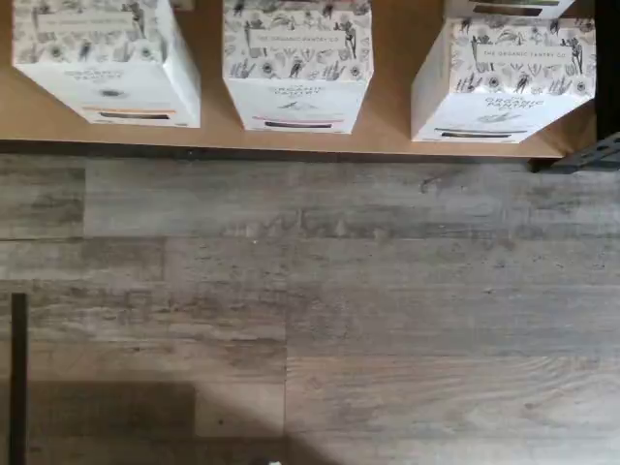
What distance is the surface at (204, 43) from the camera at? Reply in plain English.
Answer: 658 mm, roughly.
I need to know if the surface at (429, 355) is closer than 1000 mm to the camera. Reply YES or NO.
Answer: YES.
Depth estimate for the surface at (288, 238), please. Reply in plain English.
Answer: Around 715 mm.
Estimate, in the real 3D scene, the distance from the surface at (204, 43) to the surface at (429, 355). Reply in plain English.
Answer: Close to 448 mm.
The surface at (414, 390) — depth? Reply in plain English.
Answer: Depth: 705 mm.
